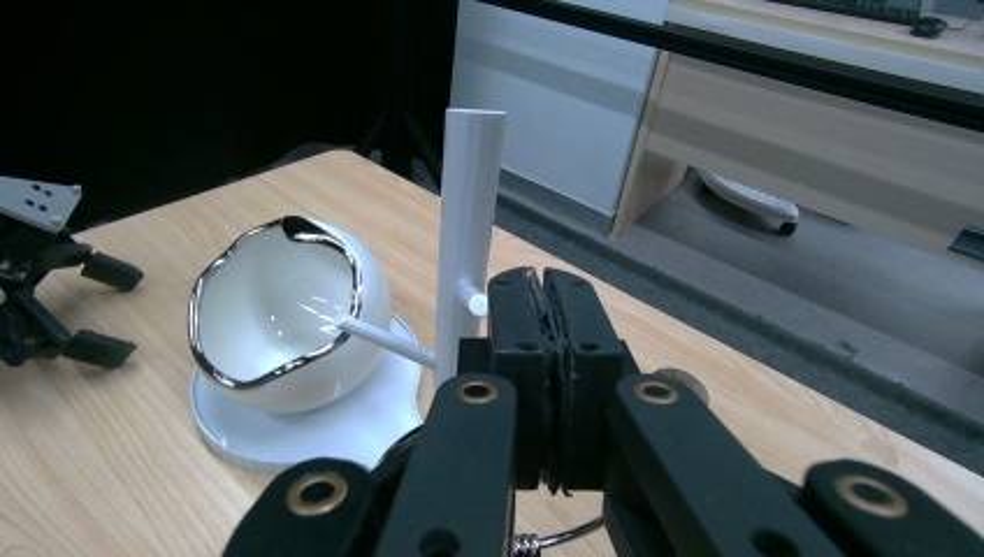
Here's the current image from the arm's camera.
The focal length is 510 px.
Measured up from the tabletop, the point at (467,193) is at 23.2 centimetres.
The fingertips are 24.4 centimetres off the tabletop.
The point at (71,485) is 0.0 centimetres above the tabletop.
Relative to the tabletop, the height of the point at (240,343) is 4.1 centimetres.
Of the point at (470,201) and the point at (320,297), the point at (320,297) is lower.
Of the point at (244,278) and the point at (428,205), the point at (428,205) is lower.
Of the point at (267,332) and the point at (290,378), the point at (290,378) is higher.
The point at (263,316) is 4.4 centimetres above the tabletop.
